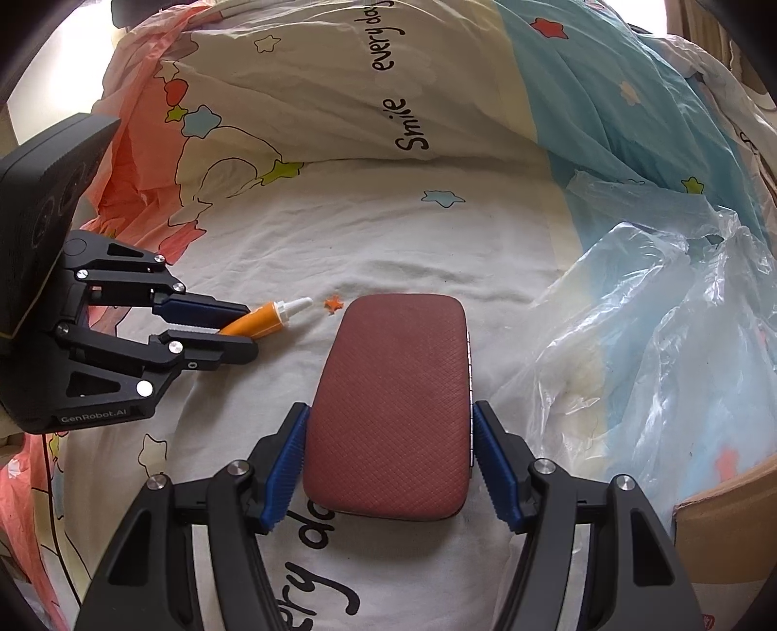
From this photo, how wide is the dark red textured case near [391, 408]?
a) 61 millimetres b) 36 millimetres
a
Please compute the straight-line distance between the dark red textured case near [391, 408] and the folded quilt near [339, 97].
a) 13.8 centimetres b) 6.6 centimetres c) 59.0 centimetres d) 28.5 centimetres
d
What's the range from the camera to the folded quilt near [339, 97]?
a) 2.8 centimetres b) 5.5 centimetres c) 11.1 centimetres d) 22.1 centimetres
d
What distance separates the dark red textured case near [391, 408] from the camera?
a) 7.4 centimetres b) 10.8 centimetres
b
